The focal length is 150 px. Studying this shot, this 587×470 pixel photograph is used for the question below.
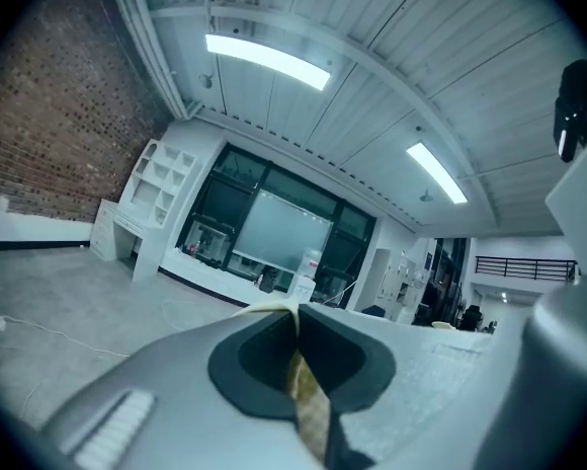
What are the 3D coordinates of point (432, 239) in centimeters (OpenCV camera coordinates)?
(385.1, 16.1, 335.2)

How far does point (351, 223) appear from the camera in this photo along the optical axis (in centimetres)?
315.8

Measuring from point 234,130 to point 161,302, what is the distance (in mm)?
2695

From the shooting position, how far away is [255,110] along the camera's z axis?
1827 mm

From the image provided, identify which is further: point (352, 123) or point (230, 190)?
point (230, 190)

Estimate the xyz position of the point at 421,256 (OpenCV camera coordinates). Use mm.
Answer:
(3275, 585, 3216)

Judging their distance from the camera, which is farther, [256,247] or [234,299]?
[256,247]

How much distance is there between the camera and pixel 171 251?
6.762ft

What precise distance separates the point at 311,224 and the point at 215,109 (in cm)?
274.3

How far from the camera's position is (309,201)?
2932 mm

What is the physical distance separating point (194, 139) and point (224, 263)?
220.5 centimetres

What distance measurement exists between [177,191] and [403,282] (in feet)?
13.404

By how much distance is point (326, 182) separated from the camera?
2.709 metres

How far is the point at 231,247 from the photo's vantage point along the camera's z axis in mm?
2487

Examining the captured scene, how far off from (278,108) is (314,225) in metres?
2.050

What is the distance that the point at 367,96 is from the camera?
1.103m

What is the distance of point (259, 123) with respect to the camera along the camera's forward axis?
6.815 ft

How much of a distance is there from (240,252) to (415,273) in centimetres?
351.0

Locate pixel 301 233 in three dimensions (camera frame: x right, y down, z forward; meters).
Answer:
(0.143, -0.028, 2.848)

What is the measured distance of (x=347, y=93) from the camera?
1.162m

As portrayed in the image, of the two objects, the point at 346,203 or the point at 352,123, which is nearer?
the point at 352,123

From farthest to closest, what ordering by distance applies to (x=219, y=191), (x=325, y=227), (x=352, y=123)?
(x=325, y=227) > (x=219, y=191) > (x=352, y=123)

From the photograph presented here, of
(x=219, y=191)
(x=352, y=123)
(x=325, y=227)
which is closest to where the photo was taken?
(x=352, y=123)
